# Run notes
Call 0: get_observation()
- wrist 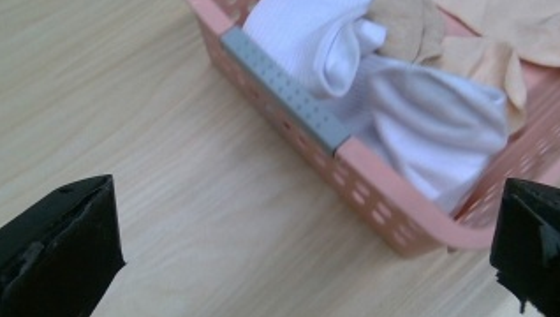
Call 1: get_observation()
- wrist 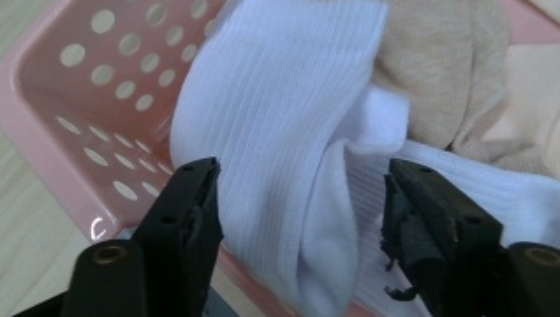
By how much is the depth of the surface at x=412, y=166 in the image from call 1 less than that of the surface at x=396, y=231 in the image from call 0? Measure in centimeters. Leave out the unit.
10.2
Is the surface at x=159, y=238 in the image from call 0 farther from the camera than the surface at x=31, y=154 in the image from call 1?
yes
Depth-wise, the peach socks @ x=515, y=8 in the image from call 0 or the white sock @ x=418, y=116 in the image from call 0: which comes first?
white sock
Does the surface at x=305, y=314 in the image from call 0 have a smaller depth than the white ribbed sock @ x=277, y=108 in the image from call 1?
no
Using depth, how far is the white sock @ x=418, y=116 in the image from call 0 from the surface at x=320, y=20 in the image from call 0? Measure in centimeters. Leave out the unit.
8.0
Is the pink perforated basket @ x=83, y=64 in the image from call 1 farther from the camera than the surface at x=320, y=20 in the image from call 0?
no
